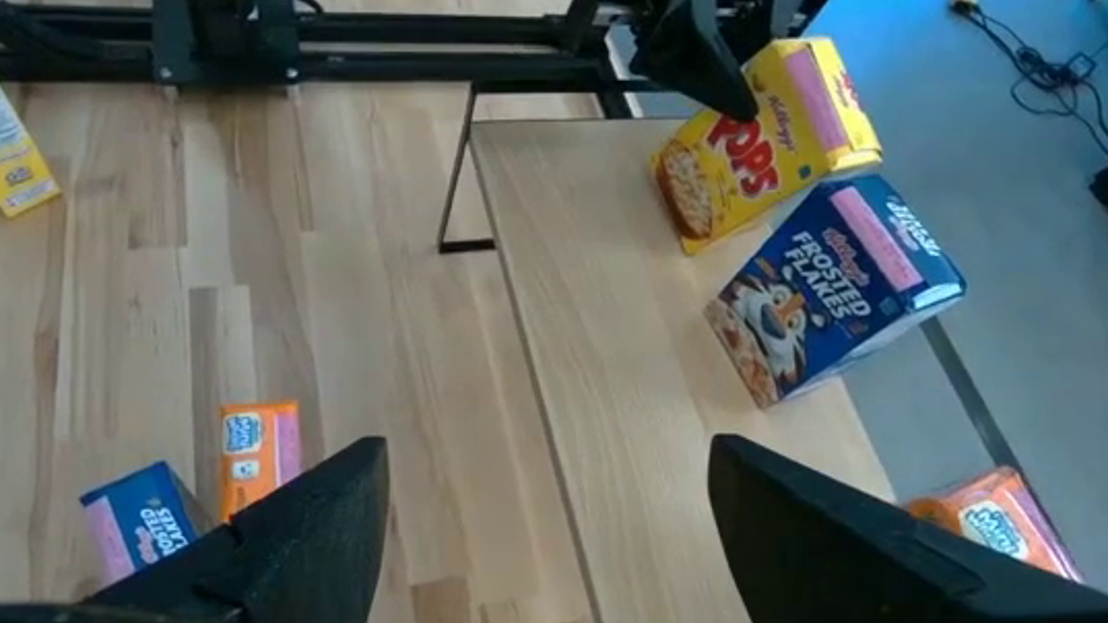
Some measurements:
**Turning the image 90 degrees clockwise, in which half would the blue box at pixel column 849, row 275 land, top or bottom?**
bottom

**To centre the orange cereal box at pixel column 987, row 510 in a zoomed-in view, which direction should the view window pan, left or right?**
right

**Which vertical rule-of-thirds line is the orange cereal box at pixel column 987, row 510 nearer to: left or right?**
right

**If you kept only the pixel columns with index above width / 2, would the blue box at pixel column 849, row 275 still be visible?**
yes

